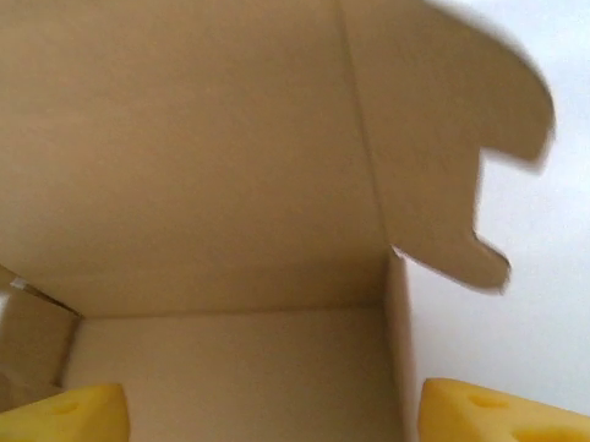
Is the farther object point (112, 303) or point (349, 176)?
point (112, 303)

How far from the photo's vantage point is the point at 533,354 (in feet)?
0.545

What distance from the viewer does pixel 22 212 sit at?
0.463ft

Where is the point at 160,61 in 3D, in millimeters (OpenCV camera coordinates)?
(-26, -30, 90)

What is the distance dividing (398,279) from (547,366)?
0.059 meters

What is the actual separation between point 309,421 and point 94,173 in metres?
0.114

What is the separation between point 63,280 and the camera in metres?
0.183

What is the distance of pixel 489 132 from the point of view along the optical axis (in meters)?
0.085

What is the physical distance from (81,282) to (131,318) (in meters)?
0.036

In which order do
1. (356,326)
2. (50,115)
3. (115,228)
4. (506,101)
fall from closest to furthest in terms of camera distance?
(506,101)
(50,115)
(115,228)
(356,326)

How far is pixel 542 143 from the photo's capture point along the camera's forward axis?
0.080 meters

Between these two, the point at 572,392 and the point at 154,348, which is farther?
the point at 154,348

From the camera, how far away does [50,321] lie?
20.0cm

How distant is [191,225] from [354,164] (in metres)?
0.055

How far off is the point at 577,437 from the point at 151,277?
140 mm

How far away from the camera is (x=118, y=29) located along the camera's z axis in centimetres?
8.4

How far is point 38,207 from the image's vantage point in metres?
0.138

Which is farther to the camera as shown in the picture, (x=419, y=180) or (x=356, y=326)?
(x=356, y=326)

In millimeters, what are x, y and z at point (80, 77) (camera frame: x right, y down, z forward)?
(-44, -29, 94)

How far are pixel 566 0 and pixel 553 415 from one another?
23.2cm

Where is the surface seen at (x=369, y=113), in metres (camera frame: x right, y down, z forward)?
(0.015, -0.022, 0.097)

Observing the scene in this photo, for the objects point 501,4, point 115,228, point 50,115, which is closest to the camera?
point 50,115

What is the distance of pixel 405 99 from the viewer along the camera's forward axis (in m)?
0.089
